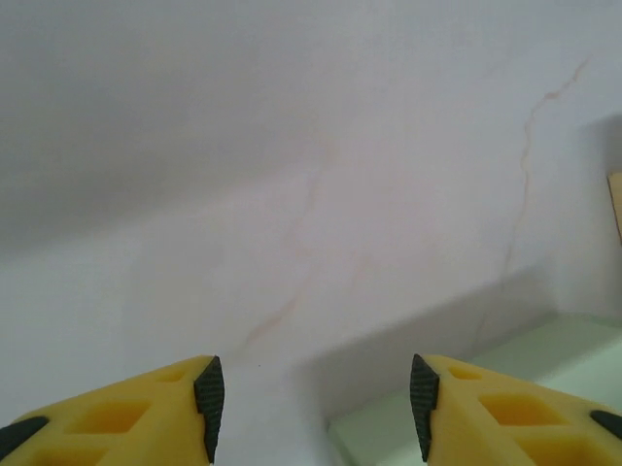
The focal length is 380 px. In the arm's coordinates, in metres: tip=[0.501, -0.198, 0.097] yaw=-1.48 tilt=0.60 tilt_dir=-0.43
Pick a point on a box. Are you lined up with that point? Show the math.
Box: pixel (389, 428)
Spot straight below the gripper: (261, 323)
Error right in the image ≈ 0.050 m
Error up in the image ≈ -0.045 m
Image right, in the arm's axes = (cos(yaw), sin(yaw)) = (cos(-1.48), sin(-1.48)) = (0.091, -0.996)
Image up, in the arm's axes = (-sin(yaw), cos(yaw)) = (0.996, 0.091)
Move = error right · image right + error up · image up = 0.050 · (0.091, -0.996) + (-0.045) · (0.996, 0.091) = (-0.040, -0.054) m
Target = tip + move = (0.501, -0.198) + (-0.040, -0.054) = (0.461, -0.252) m
Length of the move = √((-0.040)² + (-0.054)²) = 0.067 m
Lined up (within 0.02 m)? 0.067 ≥ 0.02, so no
